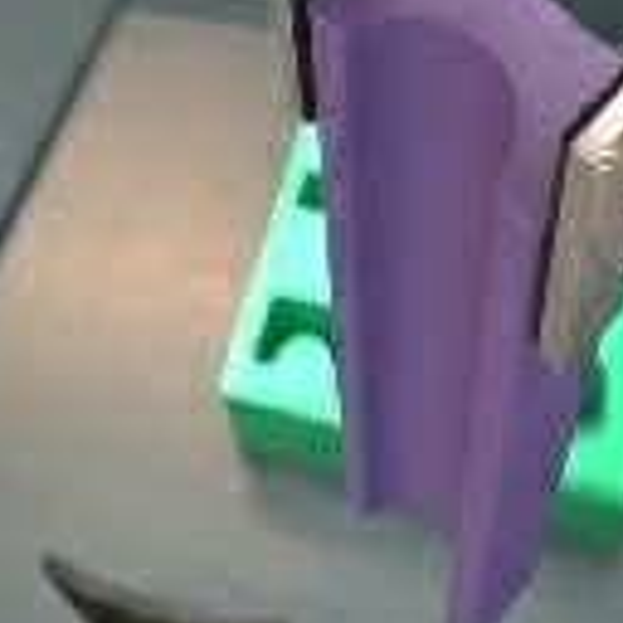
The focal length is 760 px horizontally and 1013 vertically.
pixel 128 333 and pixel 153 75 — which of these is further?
pixel 153 75

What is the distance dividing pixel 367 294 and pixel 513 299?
2.29 inches

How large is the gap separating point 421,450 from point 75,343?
35.0cm

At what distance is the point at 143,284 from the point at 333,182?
38.8 centimetres

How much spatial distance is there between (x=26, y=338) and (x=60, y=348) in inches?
0.99

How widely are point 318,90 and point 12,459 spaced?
394 millimetres

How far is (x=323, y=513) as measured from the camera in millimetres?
442

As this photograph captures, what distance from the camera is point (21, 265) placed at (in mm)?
556

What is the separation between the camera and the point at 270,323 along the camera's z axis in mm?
457

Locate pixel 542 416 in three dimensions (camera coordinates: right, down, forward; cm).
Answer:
(5.1, 1.7, 16.2)

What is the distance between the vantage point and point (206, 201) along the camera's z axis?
56.1 centimetres

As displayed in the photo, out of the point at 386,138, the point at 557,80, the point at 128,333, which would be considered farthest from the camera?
the point at 128,333

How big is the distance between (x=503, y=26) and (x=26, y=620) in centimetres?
39.7

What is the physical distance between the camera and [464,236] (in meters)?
0.163

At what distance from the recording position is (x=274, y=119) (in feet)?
1.938

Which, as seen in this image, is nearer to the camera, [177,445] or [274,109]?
[177,445]

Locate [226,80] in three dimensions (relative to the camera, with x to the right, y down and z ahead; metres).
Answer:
(-0.066, -0.137, 0.617)

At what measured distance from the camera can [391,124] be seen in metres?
0.153

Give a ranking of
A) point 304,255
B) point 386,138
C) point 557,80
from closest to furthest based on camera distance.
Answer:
point 557,80, point 386,138, point 304,255

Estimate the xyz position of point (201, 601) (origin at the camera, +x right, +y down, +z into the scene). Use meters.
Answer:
(-0.060, 0.121, 0.430)

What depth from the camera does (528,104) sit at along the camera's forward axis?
0.126m

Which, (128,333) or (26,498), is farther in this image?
(128,333)

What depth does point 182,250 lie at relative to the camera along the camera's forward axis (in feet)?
1.786
